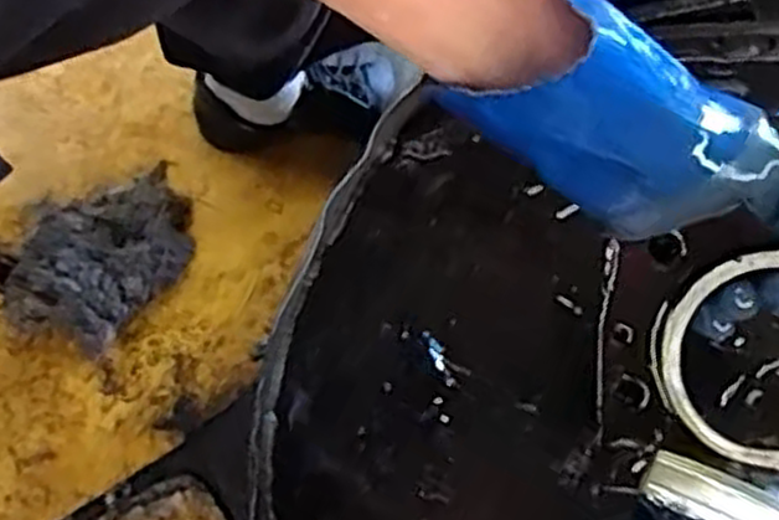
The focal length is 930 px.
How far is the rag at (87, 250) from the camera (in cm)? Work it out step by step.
Edges: (13, 325), (167, 171)
Actual size ~ 20.5 cm
Size in pixels = sqrt((167 - 13)**2 + (325 - 171)**2) = 218 px
Distance from the camera = focal length * actual size / size in pixels = 930 * 20.5 / 218 = 87.5 cm
